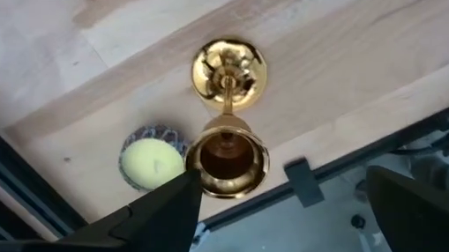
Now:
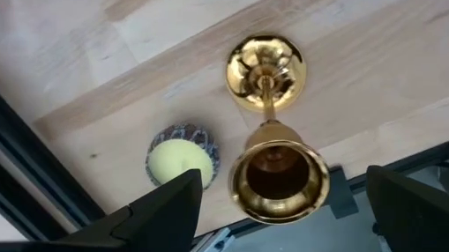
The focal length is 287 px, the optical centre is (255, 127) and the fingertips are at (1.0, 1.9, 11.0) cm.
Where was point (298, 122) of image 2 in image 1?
[262, 119]
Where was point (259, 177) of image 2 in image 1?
[213, 161]
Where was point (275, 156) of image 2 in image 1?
[228, 144]
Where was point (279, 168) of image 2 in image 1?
[232, 155]
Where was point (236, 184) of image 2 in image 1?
[188, 164]
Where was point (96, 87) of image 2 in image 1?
[67, 92]
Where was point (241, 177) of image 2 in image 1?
[194, 159]
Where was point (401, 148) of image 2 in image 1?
[358, 138]
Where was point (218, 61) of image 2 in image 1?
[184, 64]
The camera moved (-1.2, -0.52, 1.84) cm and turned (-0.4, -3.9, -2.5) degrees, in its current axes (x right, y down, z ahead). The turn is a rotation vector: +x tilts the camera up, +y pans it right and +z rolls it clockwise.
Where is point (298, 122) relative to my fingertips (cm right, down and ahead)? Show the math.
Match in image 1: (262, 119)
Lens distortion: small
Corrected for the turn = (262, 119) rotated by (0.4, 3.9, 2.5) degrees = (282, 118)
Parallax in x = 282 − 298 = -16 px
Pixels from centre = 282 − 255 = 27 px
Depth = (focal length × move right − pixels from centre × move ahead) ÷ parallax = (287 × (-1.2) − 27 × 1.84) ÷ (-16) = (-344.4 − 49.68) ÷ (-16) = -394.08 ÷ (-16) = 24.6 cm
Right of the camera = (x − centre x) × depth ÷ focal length = (298 − 255) × 24.6 ÷ 287 = 3.7 cm
Down from the camera = (y − centre y) × depth ÷ focal length = (122 − 127) × 24.6 ÷ 287 = -0.4 cm
Offset = (right, down, depth) − fingertips = (3.7, -0.4, 24.6) − (1.0, 1.9, 11.0) = (2.7, -2.3, 13.6) cm
If I closed now, would that point be between the fingertips? no
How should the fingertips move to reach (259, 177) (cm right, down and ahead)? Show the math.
Match in image 1: (213, 161)
Lens distortion: small
Corrected for the turn = (213, 161) rotated by (0.4, 3.9, 2.5) degrees = (231, 157)
Parallax in x = 231 − 259 = -28 px
Pixels from centre = 231 − 255 = -24 px
Depth = (focal length × move right − pixels from centre × move ahead) ÷ parallax = (287 × (-1.2) − (-24) × 1.84) ÷ (-28) = (-344.4 − (-44.16)) ÷ (-28) = -300.24 ÷ (-28) = 10.7 cm
Right of the camera = (x − centre x) × depth ÷ focal length = (259 − 255) × 10.7 ÷ 287 = 0.1 cm
Down from the camera = (y − centre y) × depth ÷ focal length = (177 − 127) × 10.7 ÷ 287 = 1.9 cm
Offset = (right, down, depth) − fingertips = (0.1, 1.9, 10.7) − (1.0, 1.9, 11.0) = (-0.9, 0.0, -0.3) cm
If I closed now, would that point be between the fingertips? yes
